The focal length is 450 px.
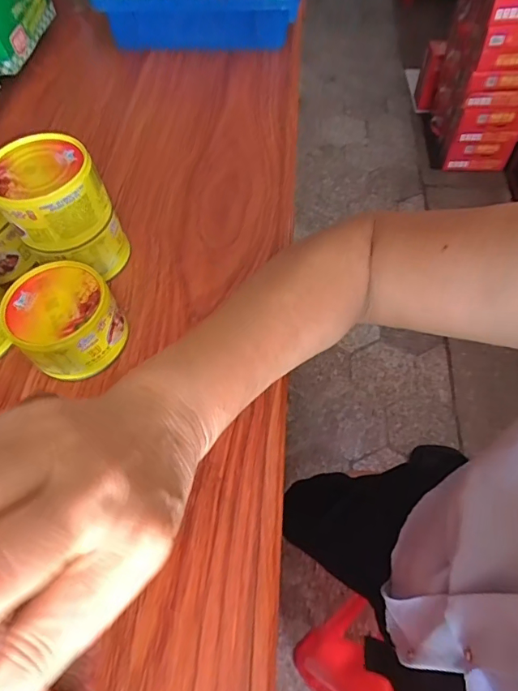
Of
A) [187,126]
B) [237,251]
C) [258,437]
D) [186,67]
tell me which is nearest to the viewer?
[258,437]

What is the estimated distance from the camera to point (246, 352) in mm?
259

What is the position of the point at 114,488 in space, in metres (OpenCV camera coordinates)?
(-0.045, 0.045, 0.145)

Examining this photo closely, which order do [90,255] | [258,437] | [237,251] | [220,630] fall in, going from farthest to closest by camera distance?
[237,251]
[90,255]
[258,437]
[220,630]

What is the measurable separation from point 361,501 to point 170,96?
2.197 ft

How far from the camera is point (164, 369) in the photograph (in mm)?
229

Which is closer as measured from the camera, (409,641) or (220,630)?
(220,630)

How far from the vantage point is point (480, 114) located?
4.558 feet

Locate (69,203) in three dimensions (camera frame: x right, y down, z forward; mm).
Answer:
(-132, -99, 313)

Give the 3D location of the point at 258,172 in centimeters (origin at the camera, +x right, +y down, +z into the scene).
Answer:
(-0.1, -17.5, 44.8)

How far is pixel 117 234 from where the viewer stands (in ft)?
1.223

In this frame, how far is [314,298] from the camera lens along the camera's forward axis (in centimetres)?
30.6

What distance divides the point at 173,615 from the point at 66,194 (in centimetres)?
27.3

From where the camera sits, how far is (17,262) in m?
0.386

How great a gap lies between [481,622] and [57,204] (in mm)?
400

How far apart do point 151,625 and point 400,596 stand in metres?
0.270

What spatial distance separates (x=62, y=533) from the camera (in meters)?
0.124

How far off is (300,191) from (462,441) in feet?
3.118

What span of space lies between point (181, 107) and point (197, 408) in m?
0.432

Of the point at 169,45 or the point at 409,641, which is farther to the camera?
the point at 169,45

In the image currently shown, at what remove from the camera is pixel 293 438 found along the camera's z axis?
3.889 feet

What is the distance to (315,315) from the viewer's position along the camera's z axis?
30.4 cm
